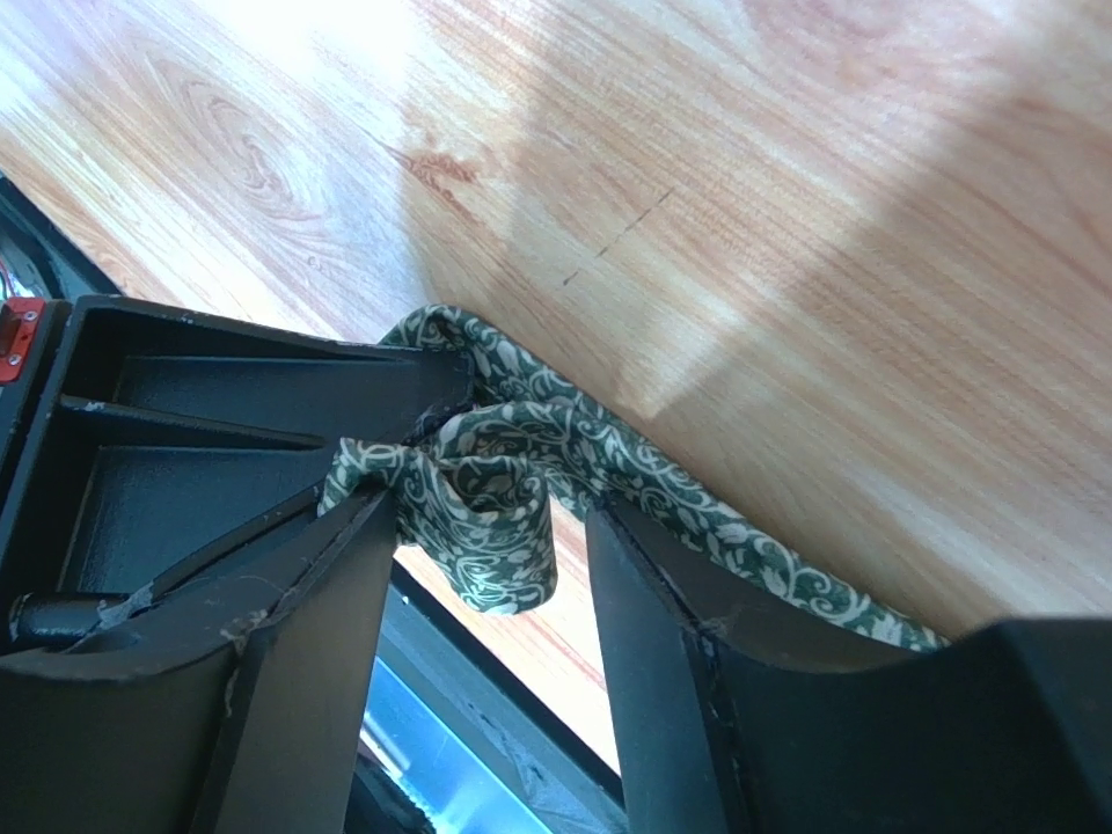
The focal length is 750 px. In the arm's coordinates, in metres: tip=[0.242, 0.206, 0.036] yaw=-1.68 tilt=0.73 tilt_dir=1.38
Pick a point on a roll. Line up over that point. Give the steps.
Roll: at (490, 496)
Where the gripper would land: (478, 500)
Error right in the picture ≈ 0.004 m
Error up in the picture ≈ 0.007 m
Picture right, in the arm's axes = (cos(yaw), sin(yaw)) = (cos(-1.68), sin(-1.68)) = (-0.109, -0.994)
Picture up, in the arm's axes = (-sin(yaw), cos(yaw)) = (0.994, -0.109)
Move = error right × picture right + error up × picture up = 0.004 × (-0.109, -0.994) + 0.007 × (0.994, -0.109) = (0.007, -0.005) m
Goal = tip + move = (0.242, 0.206) + (0.007, -0.005) = (0.249, 0.201) m
Distance to move = √(0.007² + (-0.005)²) = 0.009 m
Already lined up (within 0.02 m)? 0.009 < 0.02, so yes
